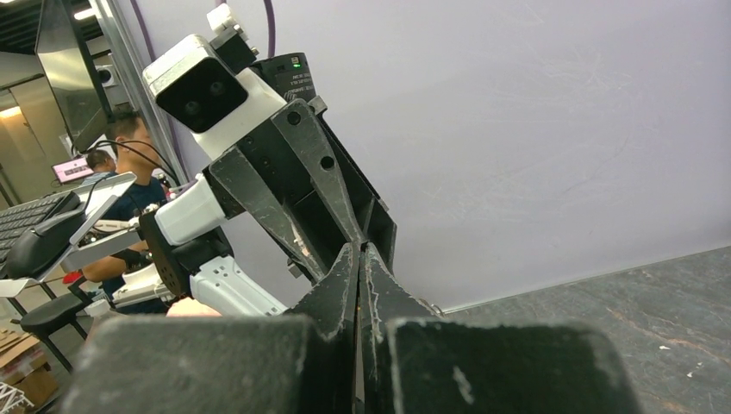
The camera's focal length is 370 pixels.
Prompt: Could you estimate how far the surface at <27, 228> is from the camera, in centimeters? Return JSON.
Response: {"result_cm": 50.5}

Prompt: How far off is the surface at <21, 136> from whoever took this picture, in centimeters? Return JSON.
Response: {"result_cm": 359.9}

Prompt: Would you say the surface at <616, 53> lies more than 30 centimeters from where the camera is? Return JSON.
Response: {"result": true}

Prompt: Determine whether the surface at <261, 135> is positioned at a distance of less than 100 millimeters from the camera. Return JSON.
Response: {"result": false}

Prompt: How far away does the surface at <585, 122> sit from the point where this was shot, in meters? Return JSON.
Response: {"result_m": 0.651}

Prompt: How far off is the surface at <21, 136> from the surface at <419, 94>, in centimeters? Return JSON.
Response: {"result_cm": 454.5}

